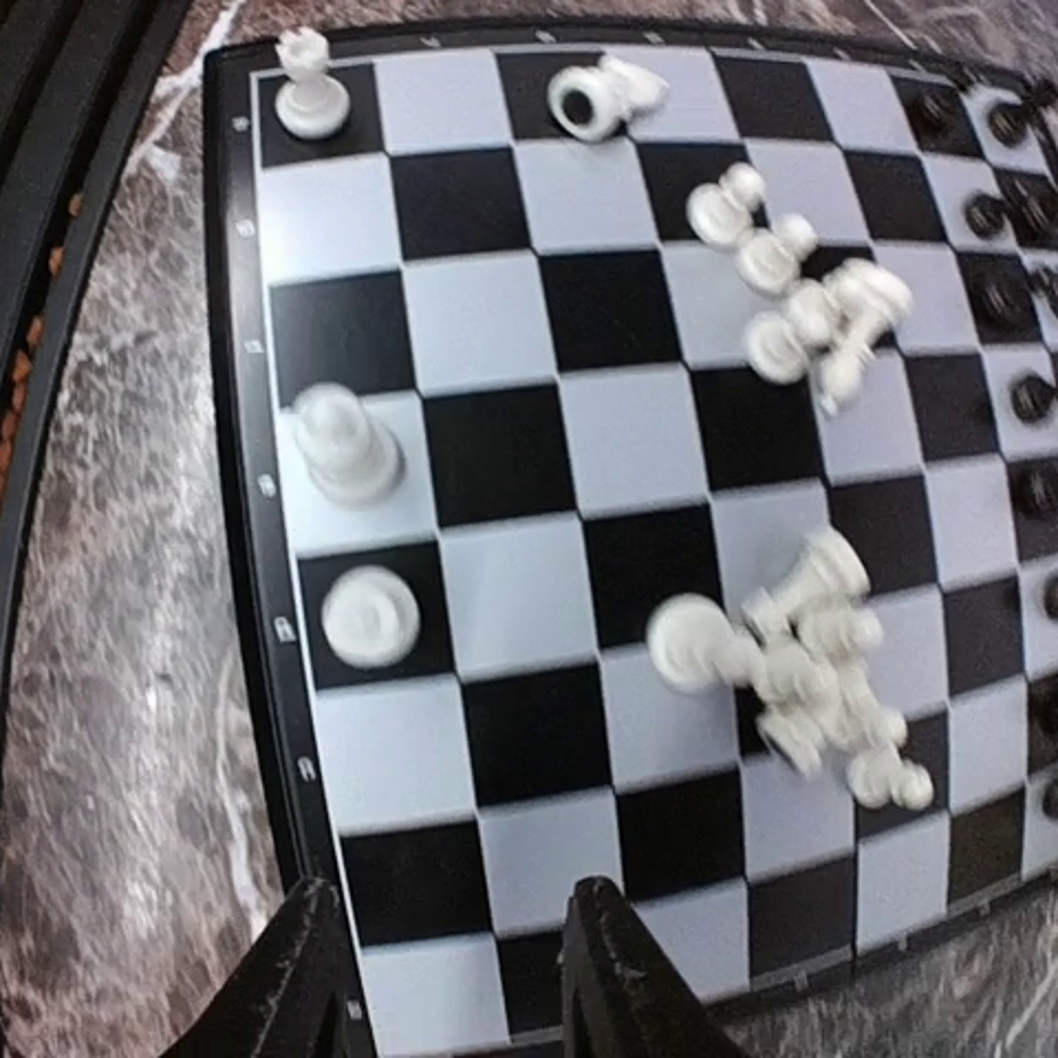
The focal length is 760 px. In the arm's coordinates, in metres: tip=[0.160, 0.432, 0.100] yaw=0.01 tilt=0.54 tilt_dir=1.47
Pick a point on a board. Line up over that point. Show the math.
Board: pixel (503, 281)
Spot straight below the gripper: (434, 792)
Gap right in the image ≈ 0.016 m
Gap up in the image ≈ 0.117 m
Image right, in the arm's axes = (cos(yaw), sin(yaw)) = (cos(0.01), sin(0.01)) = (1.000, 0.010)
Image up, in the arm's axes = (-sin(yaw), cos(yaw)) = (-0.010, 1.000)
Move = gap right * image right + gap up * image up = 0.016 * (1.000, 0.010) + 0.117 * (-0.010, 1.000) = (0.015, 0.117) m
New position = tip + move = (0.160, 0.432) + (0.015, 0.117) = (0.175, 0.549) m
Distance to move = sqrt(0.015^2 + 0.117^2) = 0.118 m
Lined up to begin with (within 0.02 m)? 0.118 >= 0.02, so no
